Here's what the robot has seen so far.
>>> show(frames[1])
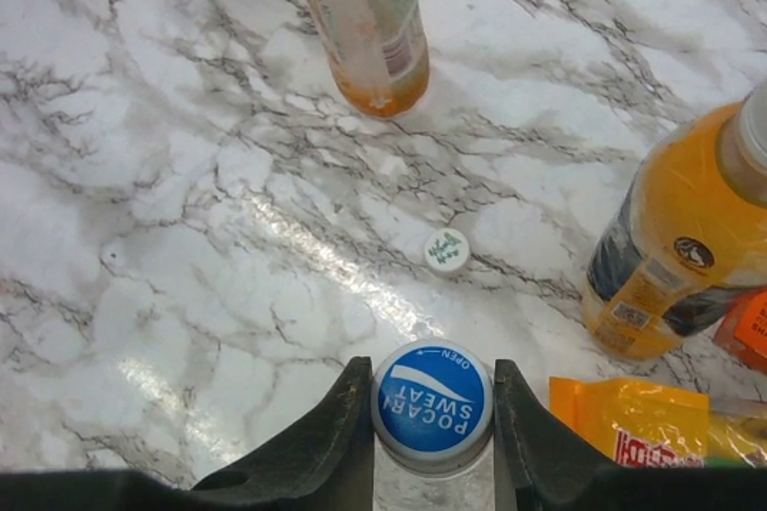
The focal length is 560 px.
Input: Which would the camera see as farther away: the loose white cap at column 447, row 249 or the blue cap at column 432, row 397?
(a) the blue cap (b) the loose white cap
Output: (b)
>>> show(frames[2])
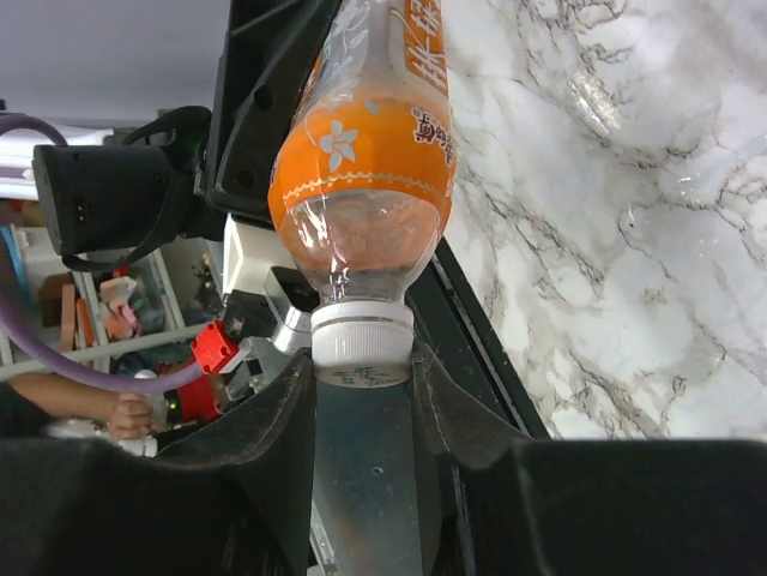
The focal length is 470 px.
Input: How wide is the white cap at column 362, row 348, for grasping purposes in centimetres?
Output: 2.8 cm.
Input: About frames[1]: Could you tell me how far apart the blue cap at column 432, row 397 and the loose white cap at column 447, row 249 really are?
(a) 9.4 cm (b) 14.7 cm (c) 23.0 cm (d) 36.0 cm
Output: (c)
